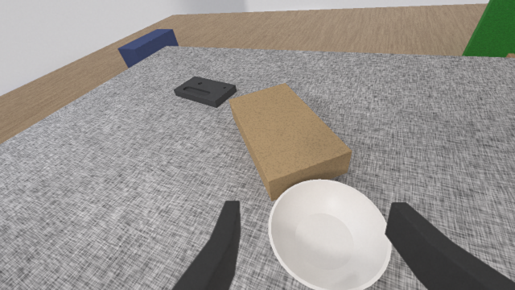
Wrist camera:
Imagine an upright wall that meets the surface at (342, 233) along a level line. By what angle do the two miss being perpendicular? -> 0 degrees
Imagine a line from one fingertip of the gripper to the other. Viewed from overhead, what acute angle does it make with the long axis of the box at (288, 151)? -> 70 degrees
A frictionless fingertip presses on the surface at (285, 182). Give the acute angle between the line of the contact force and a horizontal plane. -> 0 degrees
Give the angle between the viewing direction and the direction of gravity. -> 47 degrees
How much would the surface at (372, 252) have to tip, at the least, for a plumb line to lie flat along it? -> 38 degrees
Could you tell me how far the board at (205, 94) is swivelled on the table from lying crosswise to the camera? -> 33 degrees
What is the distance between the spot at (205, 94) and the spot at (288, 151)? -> 29 centimeters
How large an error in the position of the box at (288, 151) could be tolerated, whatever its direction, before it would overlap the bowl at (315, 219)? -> 1 centimeter
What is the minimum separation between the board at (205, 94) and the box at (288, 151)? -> 6 centimeters
